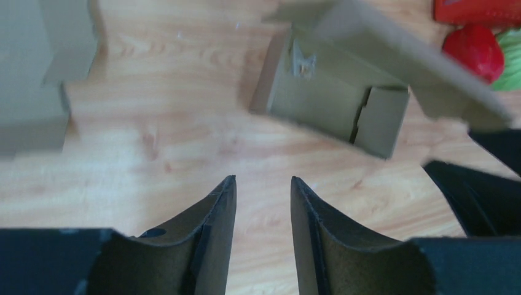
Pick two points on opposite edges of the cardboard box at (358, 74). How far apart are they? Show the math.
Real span ~ 25.0 cm
Endpoints: (271, 43), (506, 127)
Apparent span = sqrt((506 - 271)**2 + (127 - 43)**2) = 250 px
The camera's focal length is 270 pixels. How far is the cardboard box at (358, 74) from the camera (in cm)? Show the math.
Depth = focal length * real span / apparent span = 270 * 25.0 / 250 = 27.0 cm
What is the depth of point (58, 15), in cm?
22.6
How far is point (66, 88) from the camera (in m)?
0.242
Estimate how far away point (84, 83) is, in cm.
24.7
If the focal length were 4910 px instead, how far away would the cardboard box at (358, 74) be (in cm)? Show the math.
Depth = focal length * real span / apparent span = 4910 * 25.0 / 250 = 491.0 cm
